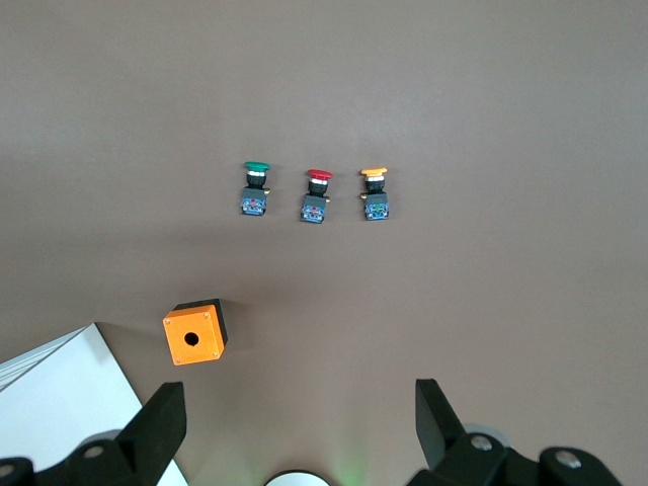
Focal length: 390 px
Compute the depth of the surface at (358, 29) in camera coordinates. -> Approximately 56.6 centimetres
Estimate depth: the surface at (602, 305). -> Approximately 66.6 centimetres
Quick one: depth of the surface at (295, 316)? -> Approximately 65.6 centimetres
Find the distance between the surface at (602, 305) and the surface at (358, 29). -> Approximately 60.5 centimetres
Give the depth of the surface at (621, 50) relative to the camera. -> Approximately 58.1 centimetres
How much distance separates the camera from the surface at (316, 65)? -> Approximately 57.5 centimetres
For this image, determine the depth of the surface at (366, 75). -> Approximately 58.0 centimetres
